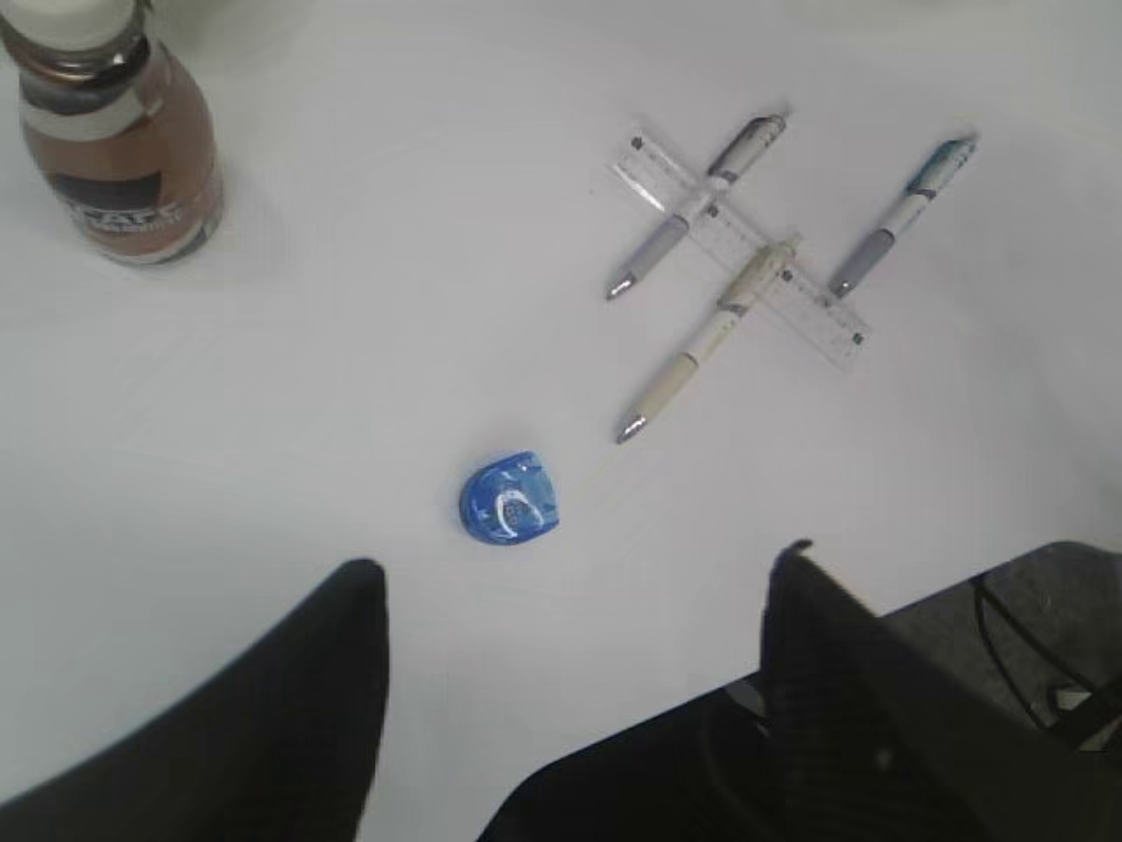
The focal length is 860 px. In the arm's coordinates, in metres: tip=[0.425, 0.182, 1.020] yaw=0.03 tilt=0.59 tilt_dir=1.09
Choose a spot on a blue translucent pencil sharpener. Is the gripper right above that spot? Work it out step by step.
Blue translucent pencil sharpener: pixel (509, 504)
Going straight down, the gripper lands at: (380, 546)
Error right in the picture ≈ 0.051 m
Error up in the picture ≈ 0.017 m
Picture right, in the arm's axes = (cos(yaw), sin(yaw)) = (cos(0.03), sin(0.03)) = (1.000, 0.030)
Picture up, in the arm's axes = (-sin(yaw), cos(yaw)) = (-0.030, 1.000)
Move = error right × picture right + error up × picture up = 0.051 × (1.000, 0.030) + 0.017 × (-0.030, 1.000) = (0.050, 0.019) m
New position = tip + move = (0.425, 0.182) + (0.050, 0.019) = (0.475, 0.201) m
Distance to move = √(0.050² + 0.019²) = 0.053 m
Lined up (within 0.02 m)? 0.053 ≥ 0.02, so no
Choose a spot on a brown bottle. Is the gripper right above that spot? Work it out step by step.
Brown bottle: pixel (118, 132)
Going straight down, the gripper lands at: (380, 546)
Error right in the picture ≈ -0.091 m
Error up in the picture ≈ 0.124 m
Picture right, in the arm's axes = (cos(yaw), sin(yaw)) = (cos(0.03), sin(0.03)) = (1.000, 0.030)
Picture up, in the arm's axes = (-sin(yaw), cos(yaw)) = (-0.030, 1.000)
Move = error right × picture right + error up × picture up = -0.091 × (1.000, 0.030) + 0.124 × (-0.030, 1.000) = (-0.095, 0.121) m
New position = tip + move = (0.425, 0.182) + (-0.095, 0.121) = (0.330, 0.303) m
Distance to move = √((-0.095)² + 0.121²) = 0.154 m
Lined up (within 0.02 m)? 0.154 ≥ 0.02, so no
